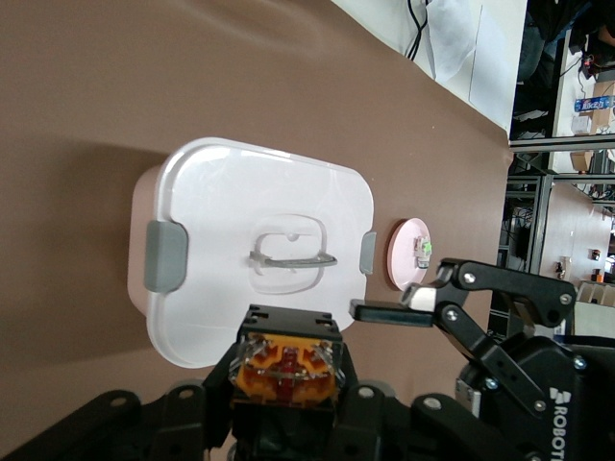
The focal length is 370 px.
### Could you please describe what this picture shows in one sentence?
A black robotic gripper is over a brown surface holding a lidded white and pink container with grey clasps and a small pink dish with a little item on it, with a cluttered workspace in the background.

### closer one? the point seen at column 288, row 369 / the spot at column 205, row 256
point seen at column 288, row 369

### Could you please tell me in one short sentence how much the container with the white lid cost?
I'm sorry, but I can't tell its price from the photo.

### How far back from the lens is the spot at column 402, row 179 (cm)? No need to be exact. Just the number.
89

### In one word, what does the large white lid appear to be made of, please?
Plastic

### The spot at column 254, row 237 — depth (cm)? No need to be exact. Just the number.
41

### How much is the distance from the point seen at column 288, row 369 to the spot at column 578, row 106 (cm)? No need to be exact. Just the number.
246

